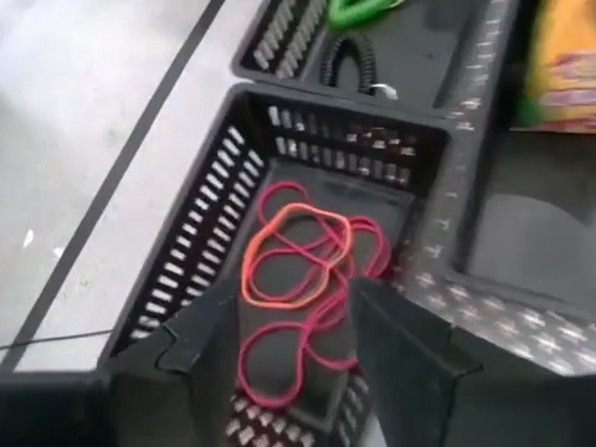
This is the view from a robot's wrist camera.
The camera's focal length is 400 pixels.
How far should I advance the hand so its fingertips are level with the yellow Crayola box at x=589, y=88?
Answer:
7.9 cm
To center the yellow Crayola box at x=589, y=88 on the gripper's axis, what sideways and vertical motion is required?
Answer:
12.6 cm right and 5.3 cm up
